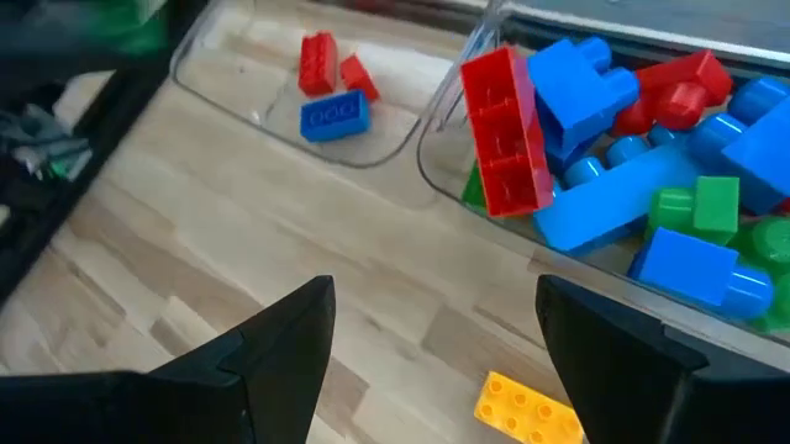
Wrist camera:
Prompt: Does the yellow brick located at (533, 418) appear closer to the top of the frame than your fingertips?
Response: No.

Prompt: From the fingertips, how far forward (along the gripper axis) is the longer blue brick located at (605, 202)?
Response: It's 15.6 cm.

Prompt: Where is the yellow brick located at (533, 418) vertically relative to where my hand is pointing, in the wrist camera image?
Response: Around 15.0 cm down, I think.

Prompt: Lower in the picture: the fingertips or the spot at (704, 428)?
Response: The spot at (704, 428) is lower in the picture.

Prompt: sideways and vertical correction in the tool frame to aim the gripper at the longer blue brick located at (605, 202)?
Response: To line the gripper up with the longer blue brick located at (605, 202) in its own frame, it should move 12.3 cm to the right and 2.4 cm down.

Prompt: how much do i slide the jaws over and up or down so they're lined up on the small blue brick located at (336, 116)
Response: Move 7.3 cm to the left and 1.7 cm up.

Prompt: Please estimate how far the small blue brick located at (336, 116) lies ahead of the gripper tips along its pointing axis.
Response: Around 29.2 cm to go.

